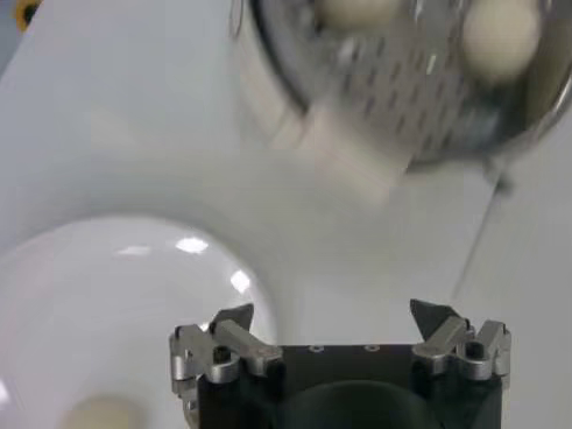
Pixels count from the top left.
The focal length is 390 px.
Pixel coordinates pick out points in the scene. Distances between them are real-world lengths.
Query: Please determine how far apart the spot at column 30, row 308 and the spot at column 235, row 156 are. Tell me briefly.
Result: ~25.3 cm
Query: From the camera's point of view, which is nearer: the spot at column 419, row 183 or the spot at column 134, row 304? Tell me briefly.
Result: The closer one is the spot at column 134, row 304.
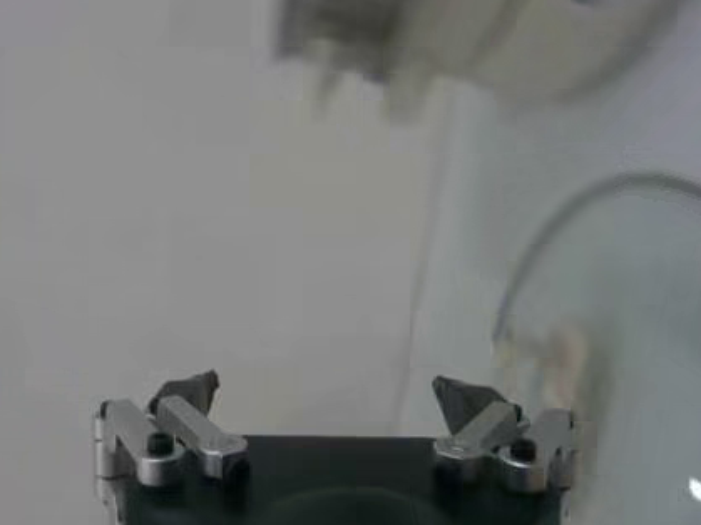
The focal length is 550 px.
Query: Please determine how far apart the spot at column 168, row 9 and the spot at column 211, row 239 are. Tell me briefly.
Result: ~29.2 cm
Query: From the camera's point of view, which is nearer: the spot at column 168, row 9 or the spot at column 604, row 196? Tell me briefly.
Result: The closer one is the spot at column 604, row 196.
